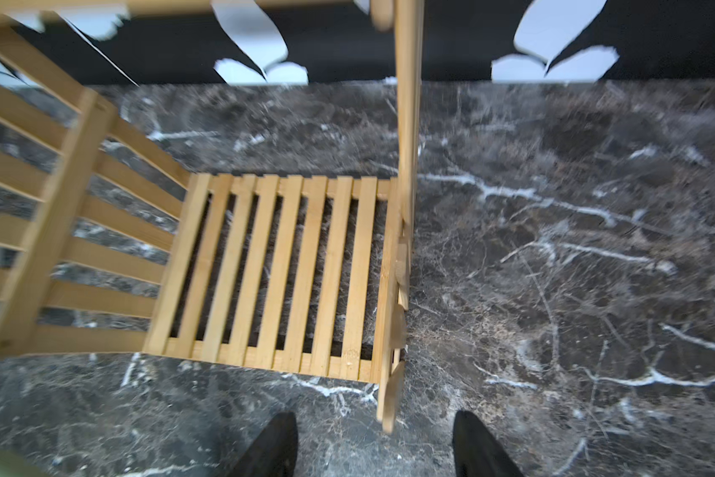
Query: Is the bamboo shelf rack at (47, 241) positioned less than 0.73 m from the arm's fingertips?
A. No B. Yes
Result: B
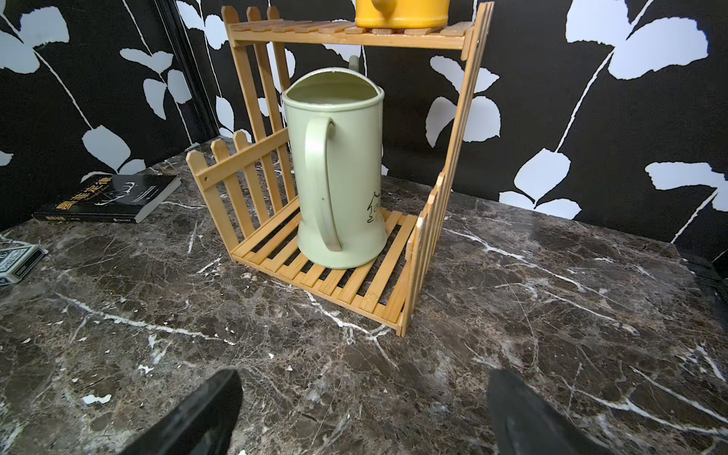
Query: Is the bamboo shelf rack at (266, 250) positioned less than 0.6 m from the arm's fingertips?
A. No B. Yes
Result: B
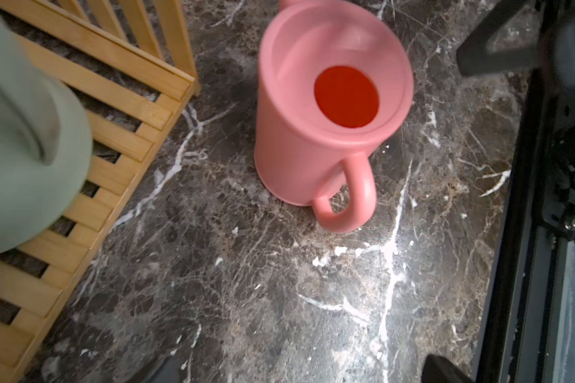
Query: Is the pink watering can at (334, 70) positioned less than 0.28 m from the arm's fingertips?
A. No B. Yes
Result: B
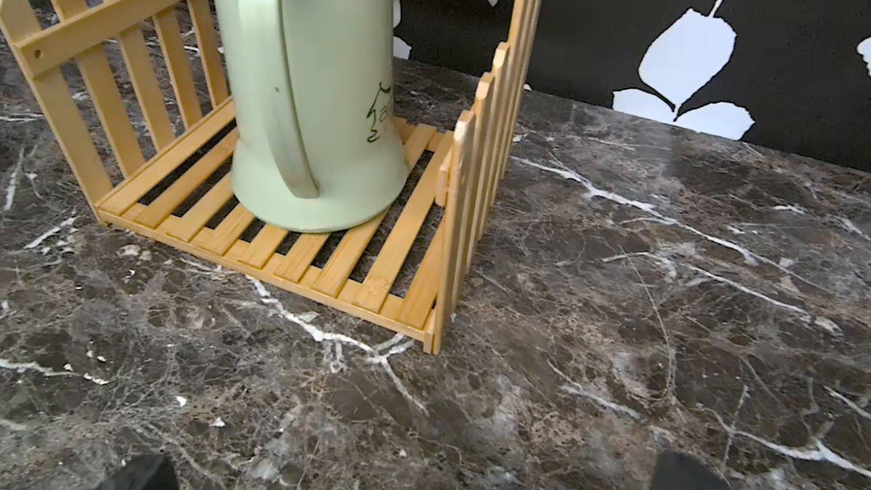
Query: Is the bamboo shelf rack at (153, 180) positioned less than 0.2 m from the arm's fingertips?
A. No B. Yes
Result: A
